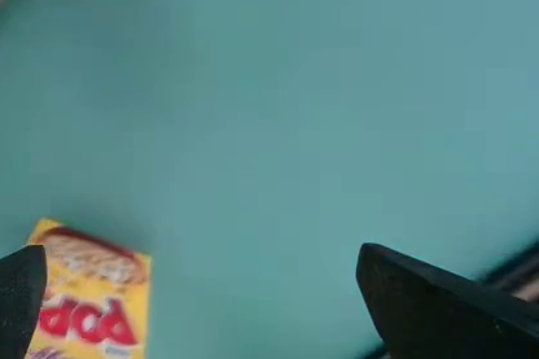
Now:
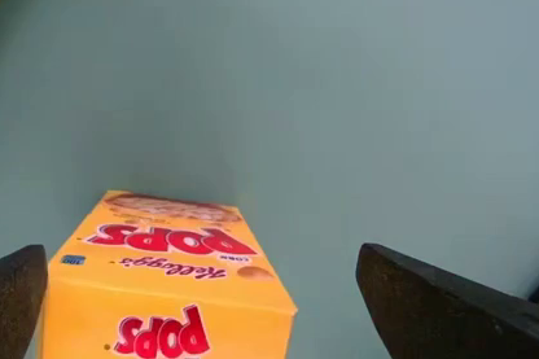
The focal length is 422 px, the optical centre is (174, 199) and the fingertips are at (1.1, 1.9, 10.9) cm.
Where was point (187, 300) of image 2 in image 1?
out of view
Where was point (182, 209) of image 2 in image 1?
[98, 260]
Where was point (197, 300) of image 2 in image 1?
out of view
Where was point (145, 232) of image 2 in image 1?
[56, 305]
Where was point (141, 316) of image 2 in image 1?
out of view
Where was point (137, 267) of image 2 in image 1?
out of view
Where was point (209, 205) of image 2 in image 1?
[126, 252]
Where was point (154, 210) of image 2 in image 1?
[74, 262]
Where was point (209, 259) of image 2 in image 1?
[96, 353]
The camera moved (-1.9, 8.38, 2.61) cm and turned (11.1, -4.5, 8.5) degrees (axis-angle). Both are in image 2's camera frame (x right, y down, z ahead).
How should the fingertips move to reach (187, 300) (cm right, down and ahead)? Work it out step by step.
Same point in image 1: out of view, so can't triangulate
Estimated depth ≈ 10.8 cm
Right of the camera = (x - centre x) × depth / focal length = (187 - 174) × 10.8 / 422 = 0.3 cm
Down from the camera = (y - centre y) × depth / focal length = (300 - 199) × 10.8 / 422 = 2.6 cm
Offset = (right, down, depth) - fingertips = (0.3, 2.6, 10.8) - (1.1, 1.9, 10.9) = (-0.8, 0.7, -0.1) cm
Between the fingers? yes
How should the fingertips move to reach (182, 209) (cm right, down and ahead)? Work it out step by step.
Same point in image 1: (98, 260)
Lens distortion: small
With the camera's turn undone = (98, 260) rotated by (-11.1, 4.5, -8.5) degrees = (145, 354)
Parallax in y = 354 - 209 = 145 px
Pixels from centre = 354 - 199 = 155 px
Depth = (focal length × move down - pixels from centre × move ahead) / parallax = (422 × 8.38 - 155 × 2.61) / 145 = (3536.36 - 404.55) / 145 = 3131.81 / 145 = 21.6 cm
Right of the camera = (x - centre x) × depth / focal length = (182 - 174) × 21.6 / 422 = 0.4 cm
Down from the camera = (y - centre y) × depth / focal length = (209 - 199) × 21.6 / 422 = 0.5 cm
Offset = (right, down, depth) - fingertips = (0.4, 0.5, 21.6) - (1.1, 1.9, 10.9) = (-0.7, -1.4, 10.7) cm
Between the fingers? no
